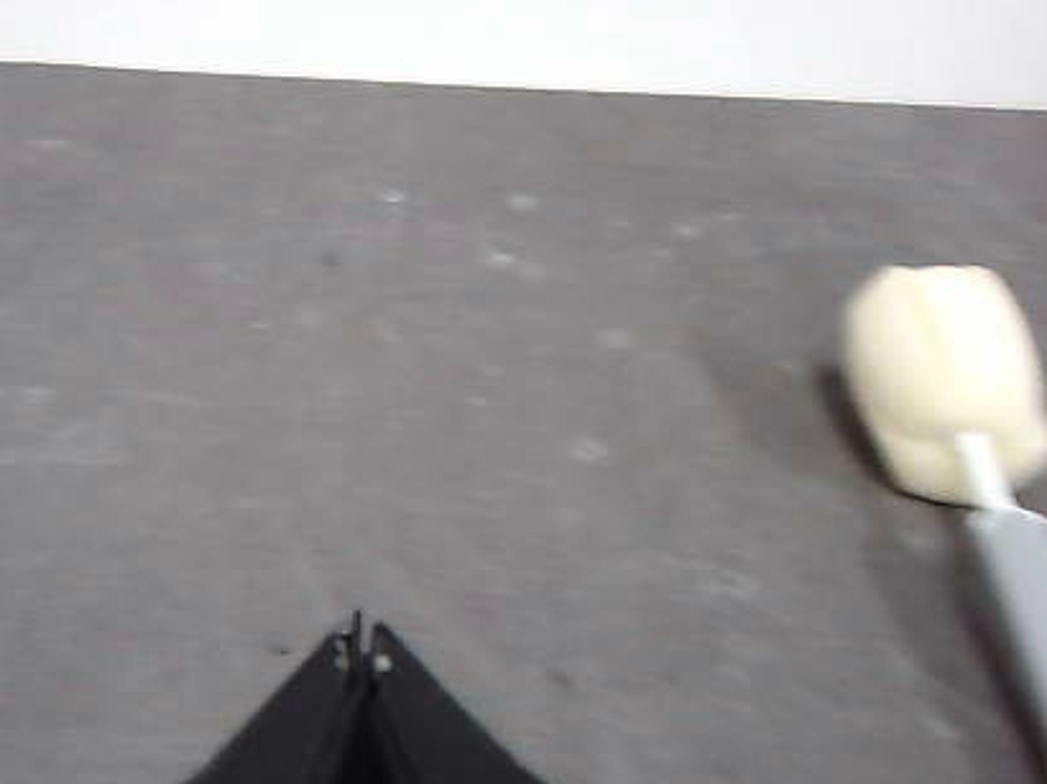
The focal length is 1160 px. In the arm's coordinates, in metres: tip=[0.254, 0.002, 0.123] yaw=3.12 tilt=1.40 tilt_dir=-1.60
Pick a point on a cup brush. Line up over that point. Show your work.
Cup brush: at (981, 478)
Spot straight below the gripper: below the image
Error right in the image ~ 0.190 m
Error up in the image ~ 0.191 m
Image right, in the arm's axes = (cos(yaw), sin(yaw)) = (cos(3.12), sin(3.12)) = (-1.000, 0.022)
Image up, in the arm's axes = (-sin(yaw), cos(yaw)) = (-0.022, -1.000)
Move = error right * image right + error up * image up = 0.190 * (-1.000, 0.022) + 0.191 * (-0.022, -1.000) = (-0.194, -0.187) m
New position = tip + move = (0.254, 0.002) + (-0.194, -0.187) = (0.060, -0.185) m
Length of the move = sqrt((-0.194)**2 + (-0.187)**2) = 0.269 m
Lined up before moving (within 0.02 m)? 0.269 >= 0.02, so no
